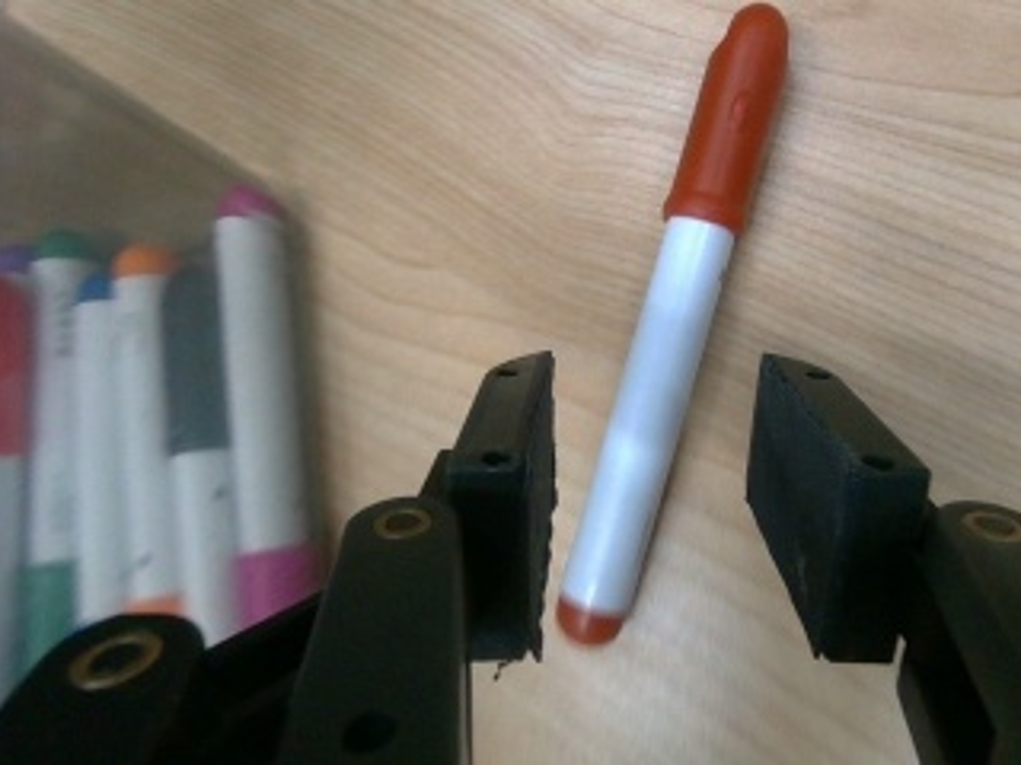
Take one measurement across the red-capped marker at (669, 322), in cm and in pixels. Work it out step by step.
Physical span ~ 1.3 cm
Edge pixels: (641, 314), (706, 333)
Apparent span = sqrt((706 - 641)**2 + (333 - 314)**2) = 68 px
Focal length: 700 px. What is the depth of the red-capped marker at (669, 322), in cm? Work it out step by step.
Distance from the camera = focal length * physical span / apparent span = 700 * 1.3 / 68 = 13.4 cm
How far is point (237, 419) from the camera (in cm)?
16.4
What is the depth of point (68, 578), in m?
0.17
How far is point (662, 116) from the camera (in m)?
0.16
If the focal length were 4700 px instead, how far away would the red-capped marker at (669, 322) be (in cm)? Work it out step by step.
Distance from the camera = focal length * physical span / apparent span = 4700 * 1.3 / 68 = 89.9 cm
